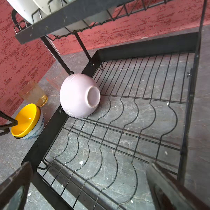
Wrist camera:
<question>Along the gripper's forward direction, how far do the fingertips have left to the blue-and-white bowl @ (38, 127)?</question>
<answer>241mm</answer>
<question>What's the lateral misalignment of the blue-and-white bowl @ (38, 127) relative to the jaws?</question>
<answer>left 153mm</answer>
